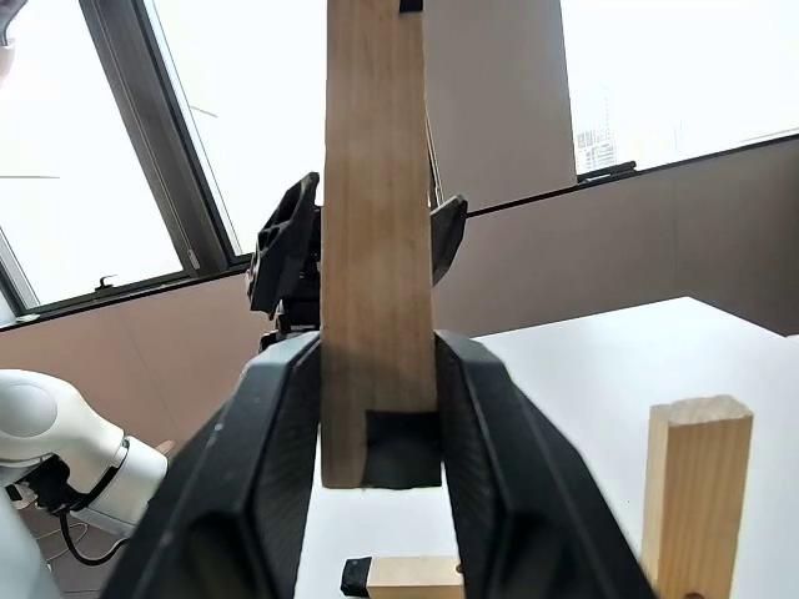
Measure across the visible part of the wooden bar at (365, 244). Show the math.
Real span ≈ 2.9 cm
Edge pixels: (323, 245), (431, 243)
Span in pixels = √((431 - 323)² + (245 - 243)²) = 108 px
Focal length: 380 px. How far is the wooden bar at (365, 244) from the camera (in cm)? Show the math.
Depth = focal length · real span / span in pixels = 380 · 2.9 / 108 = 10.2 cm
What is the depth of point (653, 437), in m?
0.181
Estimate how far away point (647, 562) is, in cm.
19.2
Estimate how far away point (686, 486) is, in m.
0.171
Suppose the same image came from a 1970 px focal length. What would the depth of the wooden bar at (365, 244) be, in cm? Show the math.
Depth = focal length · real span / span in pixels = 1970 · 2.9 / 108 = 52.9 cm
